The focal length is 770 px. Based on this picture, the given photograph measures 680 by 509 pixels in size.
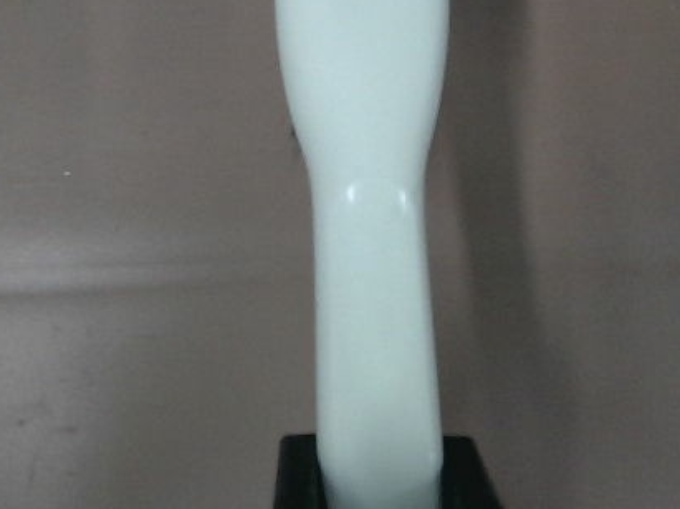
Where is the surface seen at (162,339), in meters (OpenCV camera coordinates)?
(-0.069, 0.033, 0.302)

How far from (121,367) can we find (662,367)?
0.211 m

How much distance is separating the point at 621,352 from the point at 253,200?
0.155 m

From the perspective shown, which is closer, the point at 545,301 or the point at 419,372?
the point at 419,372

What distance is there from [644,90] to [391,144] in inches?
7.30

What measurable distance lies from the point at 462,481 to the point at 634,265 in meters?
0.191

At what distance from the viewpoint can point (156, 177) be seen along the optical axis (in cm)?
30.0

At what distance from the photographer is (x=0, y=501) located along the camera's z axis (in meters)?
0.302

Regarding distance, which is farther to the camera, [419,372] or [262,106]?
[262,106]

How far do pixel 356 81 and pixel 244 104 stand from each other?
0.490 feet

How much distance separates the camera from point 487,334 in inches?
11.95

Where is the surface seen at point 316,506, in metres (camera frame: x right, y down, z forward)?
(-0.004, 0.042, 0.132)

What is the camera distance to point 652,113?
0.995ft

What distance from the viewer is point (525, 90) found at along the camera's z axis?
303mm

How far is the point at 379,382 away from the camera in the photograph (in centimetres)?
15.2

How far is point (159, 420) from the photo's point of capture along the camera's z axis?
0.997ft

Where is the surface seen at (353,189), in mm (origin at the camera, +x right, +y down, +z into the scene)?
(3, -14, 159)

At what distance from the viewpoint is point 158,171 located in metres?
0.301

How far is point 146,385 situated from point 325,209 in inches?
6.69

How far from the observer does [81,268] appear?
0.300 metres

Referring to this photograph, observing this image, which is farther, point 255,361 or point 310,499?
point 255,361
